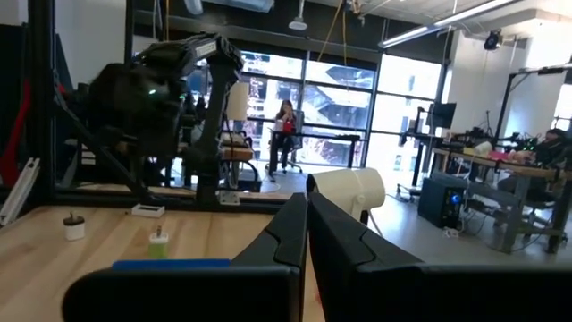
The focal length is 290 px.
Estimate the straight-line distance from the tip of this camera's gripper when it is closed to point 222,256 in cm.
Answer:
46.4

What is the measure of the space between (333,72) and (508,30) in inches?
92.64

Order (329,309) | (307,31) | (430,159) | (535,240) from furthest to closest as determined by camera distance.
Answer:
(307,31)
(430,159)
(535,240)
(329,309)

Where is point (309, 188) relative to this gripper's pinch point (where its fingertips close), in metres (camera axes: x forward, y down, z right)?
(0.544, 0.049, 0.046)

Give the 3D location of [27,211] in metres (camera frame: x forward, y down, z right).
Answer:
(0.606, 0.112, -0.540)

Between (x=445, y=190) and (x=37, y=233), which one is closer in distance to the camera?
(x=37, y=233)

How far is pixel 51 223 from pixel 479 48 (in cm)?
481.7

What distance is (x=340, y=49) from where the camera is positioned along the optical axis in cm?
428.6

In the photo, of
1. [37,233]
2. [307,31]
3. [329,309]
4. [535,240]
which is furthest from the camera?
[307,31]

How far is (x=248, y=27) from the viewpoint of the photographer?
404.5 cm

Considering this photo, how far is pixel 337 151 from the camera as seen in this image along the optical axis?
14.491 feet

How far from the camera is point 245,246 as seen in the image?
57.6cm

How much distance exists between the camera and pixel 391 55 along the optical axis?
4343 millimetres

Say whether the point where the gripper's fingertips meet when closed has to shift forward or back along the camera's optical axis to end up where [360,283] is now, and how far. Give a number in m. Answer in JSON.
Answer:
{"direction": "back", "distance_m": 0.054}

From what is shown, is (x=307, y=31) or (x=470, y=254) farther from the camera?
(x=307, y=31)

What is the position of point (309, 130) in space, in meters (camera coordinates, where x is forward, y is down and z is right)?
(4.412, -0.424, 0.380)

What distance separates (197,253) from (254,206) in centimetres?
24.7

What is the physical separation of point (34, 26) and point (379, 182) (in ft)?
2.564

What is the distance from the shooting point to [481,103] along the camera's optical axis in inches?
153.48

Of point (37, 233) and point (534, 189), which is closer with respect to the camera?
point (37, 233)

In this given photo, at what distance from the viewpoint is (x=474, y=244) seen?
9.103 feet

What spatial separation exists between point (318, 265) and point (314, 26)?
4553mm

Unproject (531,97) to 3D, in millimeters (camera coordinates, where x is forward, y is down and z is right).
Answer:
(3505, -731, 3003)

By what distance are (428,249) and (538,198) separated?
1217 mm

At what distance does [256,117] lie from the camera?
4243 millimetres

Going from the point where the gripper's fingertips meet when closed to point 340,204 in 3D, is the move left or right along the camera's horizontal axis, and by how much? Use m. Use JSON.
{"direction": "right", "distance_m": 0.107}

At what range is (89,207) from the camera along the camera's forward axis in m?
0.668
